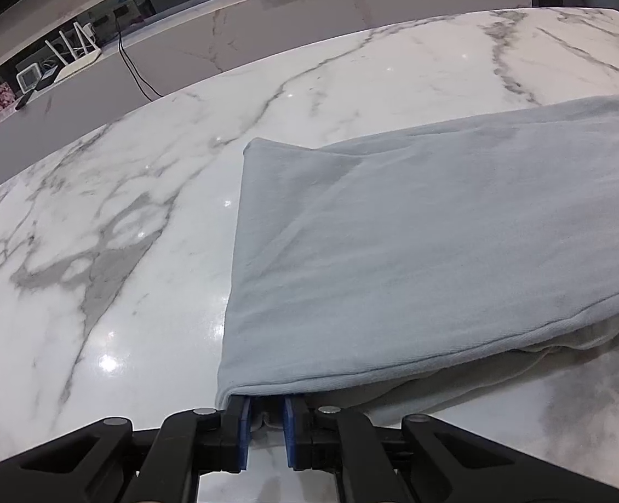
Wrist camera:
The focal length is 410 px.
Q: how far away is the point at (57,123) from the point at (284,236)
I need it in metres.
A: 1.522 metres.
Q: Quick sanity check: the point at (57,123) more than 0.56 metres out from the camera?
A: Yes.
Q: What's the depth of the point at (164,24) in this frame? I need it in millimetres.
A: 1246 millimetres.
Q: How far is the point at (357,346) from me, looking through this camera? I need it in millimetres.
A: 147 millimetres.
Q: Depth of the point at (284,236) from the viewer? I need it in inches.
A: 8.0 inches.
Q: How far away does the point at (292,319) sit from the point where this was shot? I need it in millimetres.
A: 166 millimetres.
